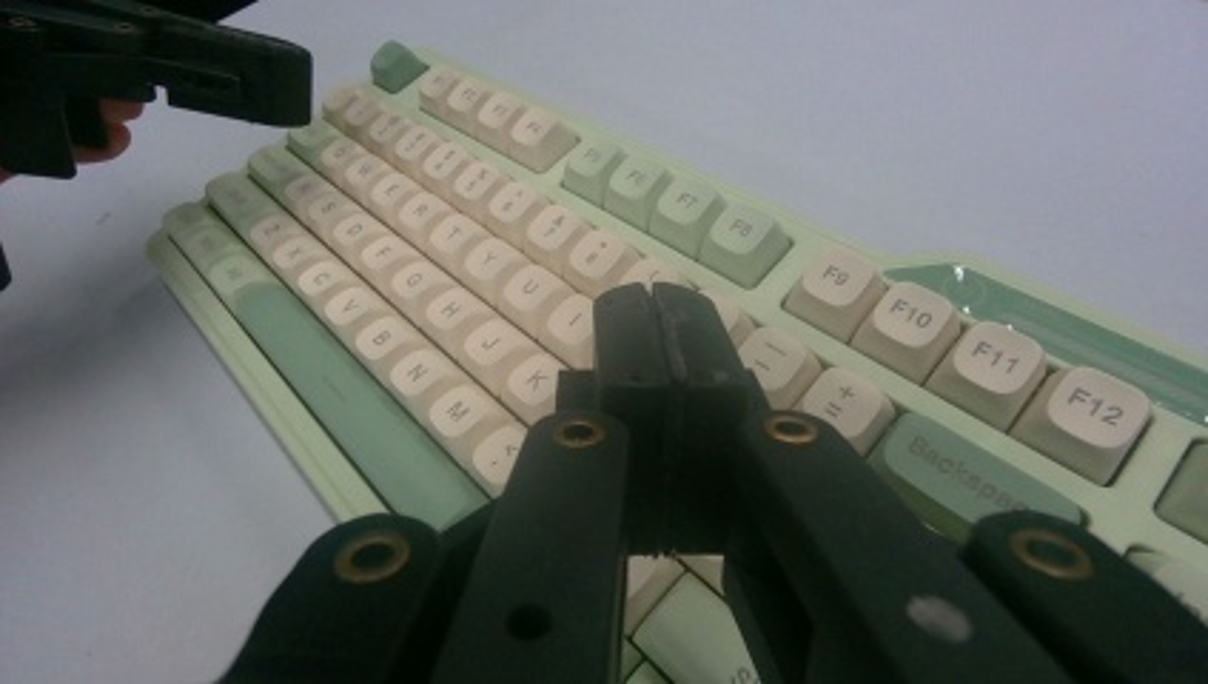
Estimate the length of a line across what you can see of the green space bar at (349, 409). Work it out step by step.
Actual span ≈ 1.7 cm
Edges: (328, 430), (378, 383)
Span in pixels = √((378 - 328)² + (430 - 383)²) = 69 px
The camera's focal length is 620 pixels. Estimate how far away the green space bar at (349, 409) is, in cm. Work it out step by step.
Depth = focal length · actual span / span in pixels = 620 · 1.7 / 69 = 15.3 cm
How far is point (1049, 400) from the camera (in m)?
0.121
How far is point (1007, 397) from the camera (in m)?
0.124
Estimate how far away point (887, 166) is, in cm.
22.1
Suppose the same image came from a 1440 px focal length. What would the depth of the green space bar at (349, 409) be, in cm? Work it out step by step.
Depth = focal length · actual span / span in pixels = 1440 · 1.7 / 69 = 35.5 cm
